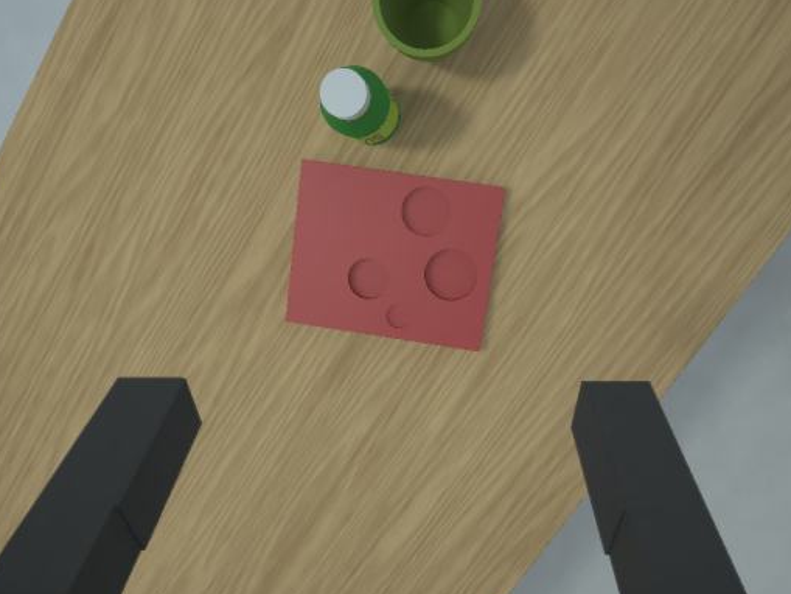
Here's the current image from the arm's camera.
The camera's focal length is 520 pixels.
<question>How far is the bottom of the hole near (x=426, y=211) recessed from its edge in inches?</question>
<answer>roughly 0.2 inches</answer>
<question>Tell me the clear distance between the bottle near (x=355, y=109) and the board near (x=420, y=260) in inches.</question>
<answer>roughly 0.7 inches</answer>
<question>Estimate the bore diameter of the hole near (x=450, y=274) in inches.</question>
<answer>roughly 1.7 inches</answer>
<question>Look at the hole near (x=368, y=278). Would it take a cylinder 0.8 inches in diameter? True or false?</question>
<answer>true</answer>
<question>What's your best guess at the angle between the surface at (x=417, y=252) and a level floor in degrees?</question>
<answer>roughly 0 degrees</answer>
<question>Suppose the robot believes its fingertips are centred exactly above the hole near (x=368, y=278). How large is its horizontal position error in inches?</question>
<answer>roughly 2.7 inches</answer>
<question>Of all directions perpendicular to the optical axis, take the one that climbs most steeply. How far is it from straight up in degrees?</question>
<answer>roughly 76 degrees</answer>
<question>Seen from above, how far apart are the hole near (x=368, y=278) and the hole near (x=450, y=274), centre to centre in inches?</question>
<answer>roughly 2.7 inches</answer>
